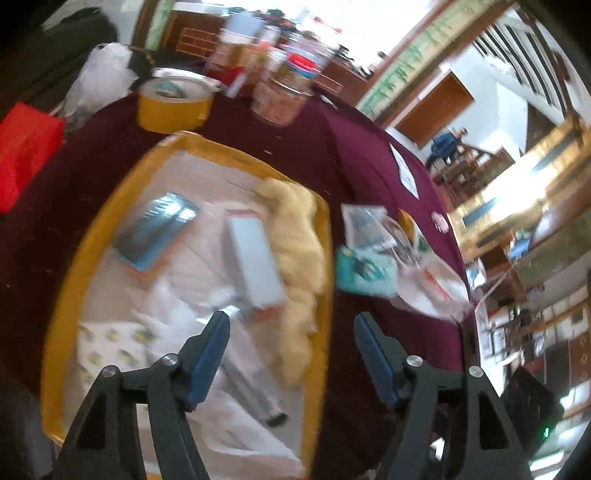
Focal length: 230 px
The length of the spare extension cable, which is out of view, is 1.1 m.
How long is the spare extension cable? The spare extension cable is 1.1 m long.
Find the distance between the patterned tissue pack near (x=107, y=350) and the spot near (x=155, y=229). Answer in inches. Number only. 4.0
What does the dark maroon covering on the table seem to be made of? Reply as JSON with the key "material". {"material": "fabric"}
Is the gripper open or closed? It is open.
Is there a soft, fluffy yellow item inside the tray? Yes, a fluffy yellow item is lying in the tray.
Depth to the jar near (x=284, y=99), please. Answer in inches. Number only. 12.6
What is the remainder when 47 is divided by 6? The remainder is 5.
